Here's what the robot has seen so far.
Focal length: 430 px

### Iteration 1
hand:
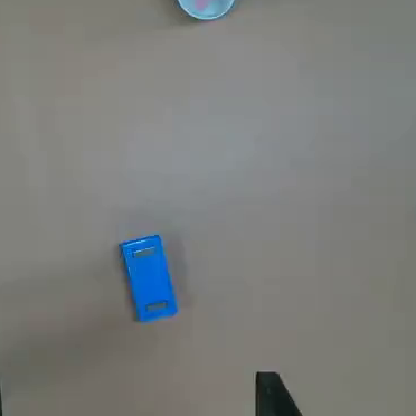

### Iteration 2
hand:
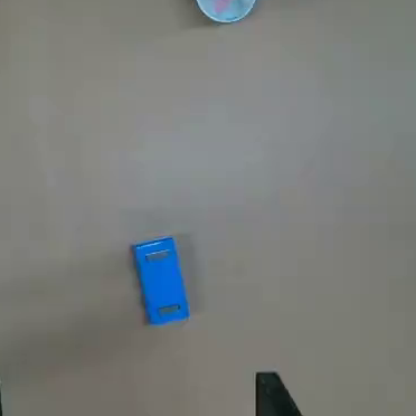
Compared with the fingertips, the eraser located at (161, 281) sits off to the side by 0.014 m to the right.

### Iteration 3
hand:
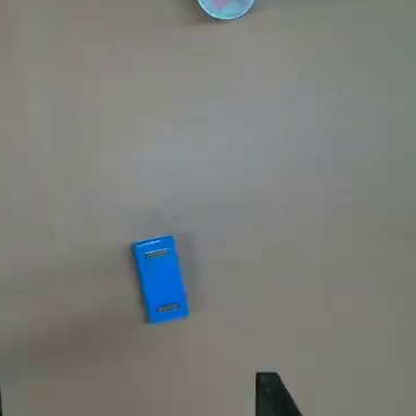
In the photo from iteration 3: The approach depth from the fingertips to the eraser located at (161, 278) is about 0.396 m.
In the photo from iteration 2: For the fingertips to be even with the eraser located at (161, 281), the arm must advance 0.398 m.
